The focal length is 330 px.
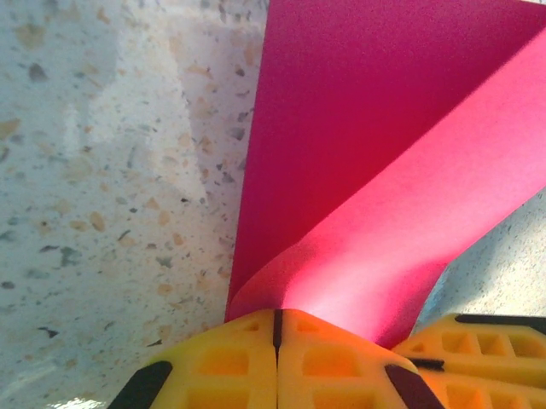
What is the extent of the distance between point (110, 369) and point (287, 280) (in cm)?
4.2

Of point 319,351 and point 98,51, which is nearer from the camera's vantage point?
point 98,51

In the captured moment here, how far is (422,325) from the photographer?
6.34 inches

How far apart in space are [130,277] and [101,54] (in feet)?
0.13

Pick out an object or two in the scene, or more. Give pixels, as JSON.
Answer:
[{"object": "paper", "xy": [367, 128]}]

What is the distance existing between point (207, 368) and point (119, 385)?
20mm

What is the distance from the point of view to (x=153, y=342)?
0.07 meters

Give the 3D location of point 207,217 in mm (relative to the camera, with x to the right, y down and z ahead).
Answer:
(-13, 3, 69)

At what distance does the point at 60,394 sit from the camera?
0.212 ft

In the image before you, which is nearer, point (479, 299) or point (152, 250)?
point (152, 250)

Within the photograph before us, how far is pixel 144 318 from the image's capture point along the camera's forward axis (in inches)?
2.71

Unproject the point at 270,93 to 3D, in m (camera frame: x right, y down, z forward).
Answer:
(-0.001, -0.020, 0.061)

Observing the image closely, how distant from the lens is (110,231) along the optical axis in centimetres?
5.8

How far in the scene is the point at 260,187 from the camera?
0.07m

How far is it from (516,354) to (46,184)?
0.526ft

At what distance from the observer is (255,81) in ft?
0.21

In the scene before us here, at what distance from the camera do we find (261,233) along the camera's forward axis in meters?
0.07
